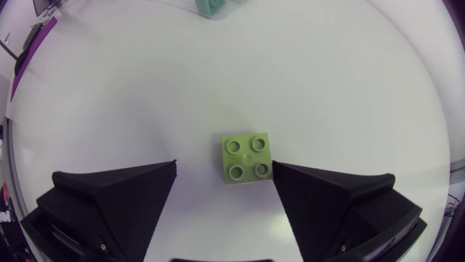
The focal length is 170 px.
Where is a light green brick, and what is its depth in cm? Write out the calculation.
Pixel: (247, 158)
Edges: (221, 160), (270, 156)
Size in the image = √((270 - 221)² + (160 - 156)²) = 49 px
Physical size ≈ 3.2 cm
Depth = focal length · physical size / size in the image = 170 · 3.2 / 49 = 11.1 cm
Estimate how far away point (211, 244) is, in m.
0.104
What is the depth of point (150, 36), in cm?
16.3
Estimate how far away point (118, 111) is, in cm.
13.6
